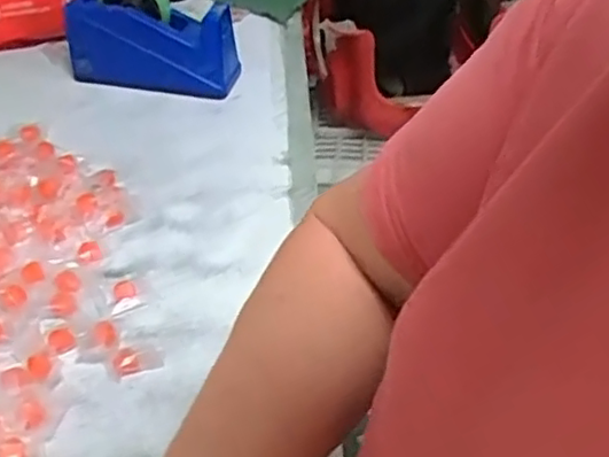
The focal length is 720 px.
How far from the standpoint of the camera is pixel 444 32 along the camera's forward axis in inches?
41.30

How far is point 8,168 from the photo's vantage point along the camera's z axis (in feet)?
2.243

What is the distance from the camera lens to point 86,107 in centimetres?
83.8

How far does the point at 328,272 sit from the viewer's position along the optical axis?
34.7cm

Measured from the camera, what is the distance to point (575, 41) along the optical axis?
0.773 ft

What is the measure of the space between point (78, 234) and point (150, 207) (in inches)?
2.97

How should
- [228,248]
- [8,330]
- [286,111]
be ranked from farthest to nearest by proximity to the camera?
[286,111]
[228,248]
[8,330]

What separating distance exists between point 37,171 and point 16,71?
305mm

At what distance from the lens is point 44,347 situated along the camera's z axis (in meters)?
0.549

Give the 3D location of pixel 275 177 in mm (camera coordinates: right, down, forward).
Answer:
(-31, -52, 740)

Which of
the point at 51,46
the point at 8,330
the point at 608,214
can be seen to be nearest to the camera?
the point at 608,214

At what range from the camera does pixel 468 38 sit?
1.098 meters

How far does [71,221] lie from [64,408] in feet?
0.669

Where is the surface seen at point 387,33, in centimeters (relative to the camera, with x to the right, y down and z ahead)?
(11.3, -27.1, 101.9)

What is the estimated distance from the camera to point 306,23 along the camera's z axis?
1063 mm

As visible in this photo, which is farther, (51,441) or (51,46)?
(51,46)

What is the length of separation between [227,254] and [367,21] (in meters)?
0.482

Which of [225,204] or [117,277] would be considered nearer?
[117,277]

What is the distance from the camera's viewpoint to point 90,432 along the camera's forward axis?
50.8cm

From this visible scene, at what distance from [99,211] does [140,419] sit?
22.2 cm

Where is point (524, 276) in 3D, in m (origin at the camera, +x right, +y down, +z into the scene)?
(0.069, 0.015, 0.233)

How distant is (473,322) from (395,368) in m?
0.042

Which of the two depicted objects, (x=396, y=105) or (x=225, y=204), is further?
(x=396, y=105)
